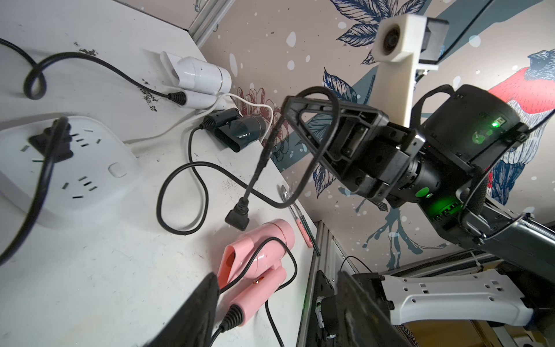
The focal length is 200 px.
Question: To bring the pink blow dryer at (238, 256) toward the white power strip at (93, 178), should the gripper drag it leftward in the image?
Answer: yes

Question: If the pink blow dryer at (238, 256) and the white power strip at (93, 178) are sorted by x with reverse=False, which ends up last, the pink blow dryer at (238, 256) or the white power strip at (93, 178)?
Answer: the pink blow dryer

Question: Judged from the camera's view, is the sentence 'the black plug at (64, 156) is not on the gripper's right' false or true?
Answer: true

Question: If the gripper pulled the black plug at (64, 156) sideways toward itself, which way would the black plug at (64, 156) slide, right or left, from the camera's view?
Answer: right

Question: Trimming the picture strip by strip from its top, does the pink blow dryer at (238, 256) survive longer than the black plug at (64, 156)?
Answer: yes

